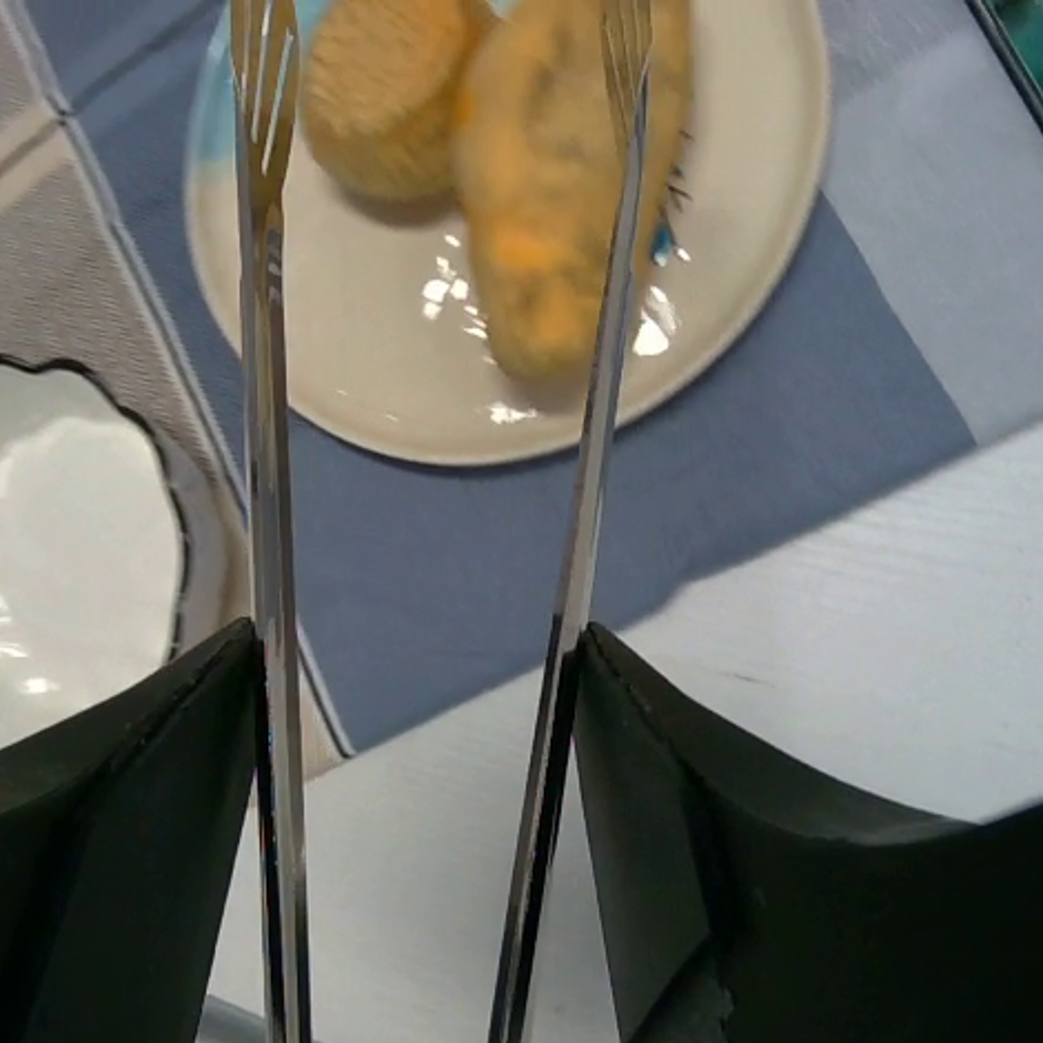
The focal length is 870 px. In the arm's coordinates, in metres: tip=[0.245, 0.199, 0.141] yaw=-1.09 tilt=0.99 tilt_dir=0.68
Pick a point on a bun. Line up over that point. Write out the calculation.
Bun: pixel (389, 87)
Where the gripper would land: (552, 629)
Error right in the picture ≈ -0.038 m
Error up in the picture ≈ 0.154 m
Picture right, in the arm's axes = (cos(yaw), sin(yaw)) = (cos(-1.09), sin(-1.09)) = (0.462, -0.887)
Picture up, in the arm's axes = (-sin(yaw), cos(yaw)) = (0.887, 0.462)
Move = error right × picture right + error up × picture up = -0.038 × (0.462, -0.887) + 0.154 × (0.887, 0.462) = (0.119, 0.105) m
New position = tip + move = (0.245, 0.199) + (0.119, 0.105) = (0.364, 0.304) m
Distance to move = √(0.119² + 0.105²) = 0.159 m
Lined up already (within 0.02 m)? 0.159 ≥ 0.02, so no
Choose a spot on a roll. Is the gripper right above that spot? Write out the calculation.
Roll: pixel (553, 200)
Where the gripper would land: (552, 629)
Error right in the picture ≈ 0.008 m
Error up in the picture ≈ 0.115 m
Picture right, in the arm's axes = (cos(yaw), sin(yaw)) = (cos(-1.09), sin(-1.09)) = (0.462, -0.887)
Picture up, in the arm's axes = (-sin(yaw), cos(yaw)) = (0.887, 0.462)
Move = error right × picture right + error up × picture up = 0.008 × (0.462, -0.887) + 0.115 × (0.887, 0.462) = (0.106, 0.046) m
New position = tip + move = (0.245, 0.199) + (0.106, 0.046) = (0.351, 0.245) m
Distance to move = √(0.106² + 0.046²) = 0.116 m
Lined up (within 0.02 m)? 0.116 ≥ 0.02, so no
